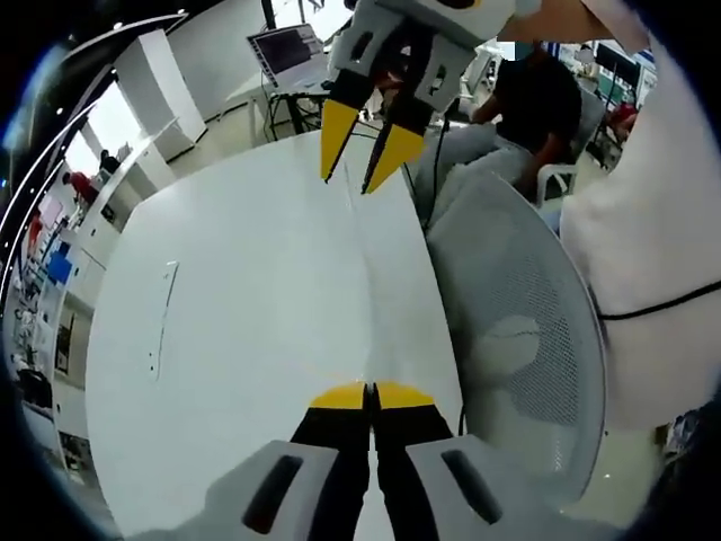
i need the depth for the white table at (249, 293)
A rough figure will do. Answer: 0.39m
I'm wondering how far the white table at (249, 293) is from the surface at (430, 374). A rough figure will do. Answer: 0.33m
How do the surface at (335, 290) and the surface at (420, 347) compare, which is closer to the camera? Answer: the surface at (420, 347)
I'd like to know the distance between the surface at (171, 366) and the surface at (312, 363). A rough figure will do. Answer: 0.32m
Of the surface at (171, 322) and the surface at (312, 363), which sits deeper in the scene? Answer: the surface at (171, 322)
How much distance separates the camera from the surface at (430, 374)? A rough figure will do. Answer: 0.29m
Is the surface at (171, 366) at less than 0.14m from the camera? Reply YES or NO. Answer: NO
